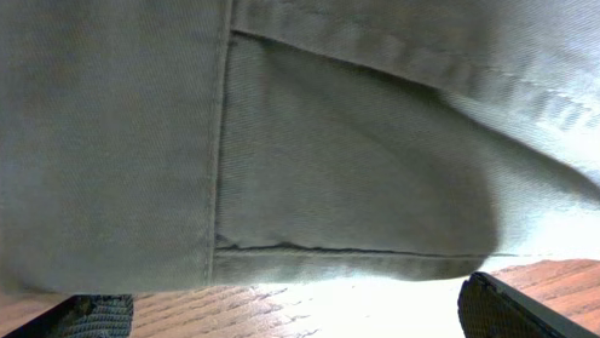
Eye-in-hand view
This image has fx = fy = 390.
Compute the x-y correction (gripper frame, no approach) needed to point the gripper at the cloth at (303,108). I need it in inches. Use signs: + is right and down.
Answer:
(0.1, -1.7)
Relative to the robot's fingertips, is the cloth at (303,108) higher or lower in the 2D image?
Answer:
higher
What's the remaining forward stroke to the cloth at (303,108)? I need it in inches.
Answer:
0.4
